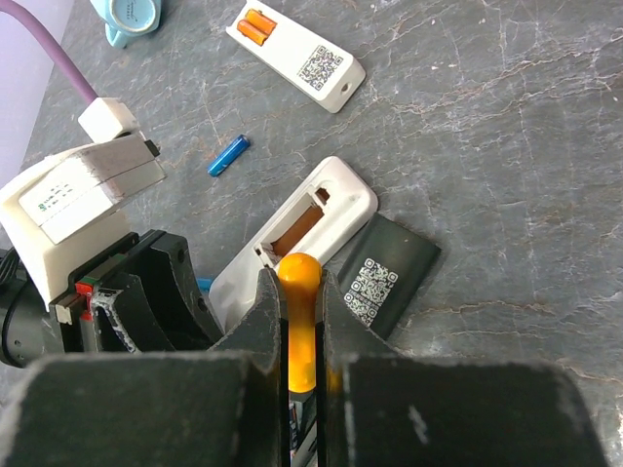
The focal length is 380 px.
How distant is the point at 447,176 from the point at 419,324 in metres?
0.080

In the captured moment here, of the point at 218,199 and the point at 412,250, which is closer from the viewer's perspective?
the point at 412,250

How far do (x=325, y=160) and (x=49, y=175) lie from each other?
14.3 cm

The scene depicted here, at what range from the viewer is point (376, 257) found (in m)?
0.199

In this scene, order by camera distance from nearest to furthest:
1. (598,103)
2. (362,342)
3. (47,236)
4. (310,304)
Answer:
(362,342), (310,304), (47,236), (598,103)

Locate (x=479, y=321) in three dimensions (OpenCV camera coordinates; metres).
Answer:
(0.080, 0.042, 0.181)

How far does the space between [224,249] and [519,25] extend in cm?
23.3

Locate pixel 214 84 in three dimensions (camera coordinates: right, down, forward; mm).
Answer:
(-89, -138, 350)

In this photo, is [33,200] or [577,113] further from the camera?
[577,113]

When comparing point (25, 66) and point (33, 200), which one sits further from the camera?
point (25, 66)

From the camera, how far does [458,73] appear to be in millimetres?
216

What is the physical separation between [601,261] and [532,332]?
4.1 centimetres

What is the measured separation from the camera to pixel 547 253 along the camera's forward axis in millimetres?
171

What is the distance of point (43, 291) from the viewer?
156mm

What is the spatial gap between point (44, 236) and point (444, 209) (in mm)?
185

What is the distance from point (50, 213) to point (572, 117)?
231 mm

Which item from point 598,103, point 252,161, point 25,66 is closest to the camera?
point 598,103

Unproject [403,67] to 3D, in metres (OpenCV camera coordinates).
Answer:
(0.058, -0.104, 0.239)

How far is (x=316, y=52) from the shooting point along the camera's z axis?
0.836 ft

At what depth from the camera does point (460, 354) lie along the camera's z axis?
182mm

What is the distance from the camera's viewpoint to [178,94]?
38.2 centimetres

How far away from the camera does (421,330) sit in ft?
0.638

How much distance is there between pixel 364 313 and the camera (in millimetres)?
198
